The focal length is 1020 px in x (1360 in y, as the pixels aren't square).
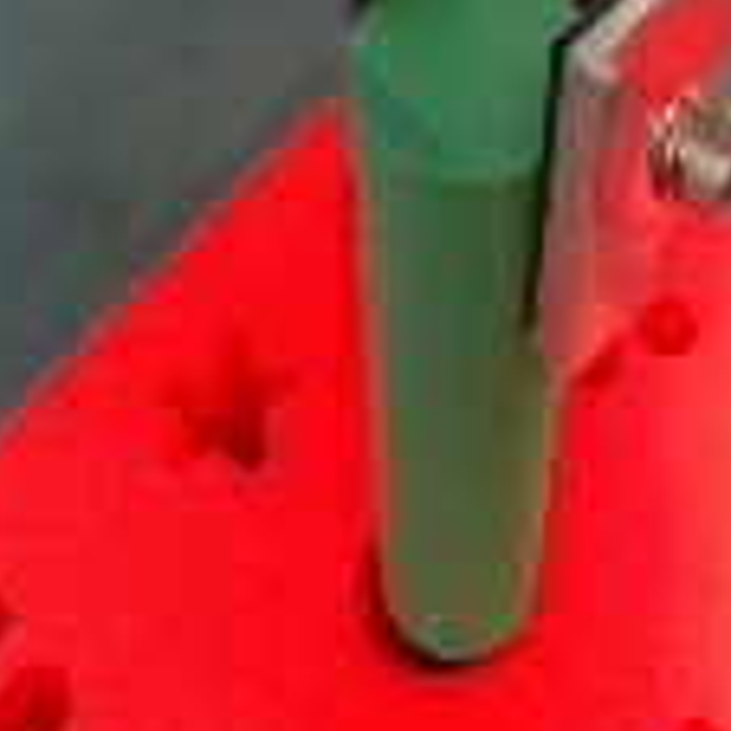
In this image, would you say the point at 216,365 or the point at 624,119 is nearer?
the point at 624,119

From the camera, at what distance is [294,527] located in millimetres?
226

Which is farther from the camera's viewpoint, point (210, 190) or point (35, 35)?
point (210, 190)

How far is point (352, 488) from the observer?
0.752ft

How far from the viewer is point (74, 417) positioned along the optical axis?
25.1 cm

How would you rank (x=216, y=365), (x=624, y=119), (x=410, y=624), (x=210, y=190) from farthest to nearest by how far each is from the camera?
(x=210, y=190) > (x=216, y=365) > (x=410, y=624) > (x=624, y=119)

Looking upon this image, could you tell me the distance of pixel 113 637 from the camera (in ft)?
0.713

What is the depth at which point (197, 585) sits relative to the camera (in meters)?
0.222

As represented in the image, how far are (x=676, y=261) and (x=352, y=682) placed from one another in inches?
4.58

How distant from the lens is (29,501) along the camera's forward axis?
0.785ft

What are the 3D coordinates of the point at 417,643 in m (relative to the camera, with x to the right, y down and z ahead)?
(0.011, 0.044, 0.213)

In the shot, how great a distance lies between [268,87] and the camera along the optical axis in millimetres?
330

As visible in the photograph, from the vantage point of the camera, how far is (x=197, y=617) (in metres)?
0.217

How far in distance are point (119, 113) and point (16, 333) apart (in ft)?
0.191

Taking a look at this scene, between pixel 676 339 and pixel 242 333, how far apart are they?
110 mm

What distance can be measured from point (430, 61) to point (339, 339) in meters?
0.127

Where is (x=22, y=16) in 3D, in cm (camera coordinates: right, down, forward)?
(-9.7, -7.5, 29.7)

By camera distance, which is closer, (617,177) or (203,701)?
(617,177)

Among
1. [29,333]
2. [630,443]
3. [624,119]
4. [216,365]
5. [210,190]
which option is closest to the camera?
[624,119]

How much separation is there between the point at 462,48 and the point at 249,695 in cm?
11.6

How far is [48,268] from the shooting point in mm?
295

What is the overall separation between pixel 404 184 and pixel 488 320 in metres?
0.019

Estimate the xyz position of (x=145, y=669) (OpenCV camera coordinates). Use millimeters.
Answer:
(-46, 48, 212)
